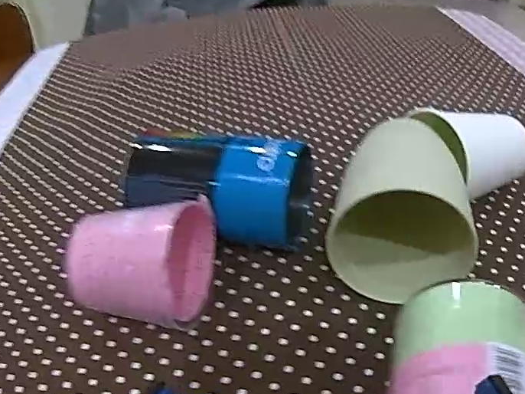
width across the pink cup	6 centimeters
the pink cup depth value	22 centimeters
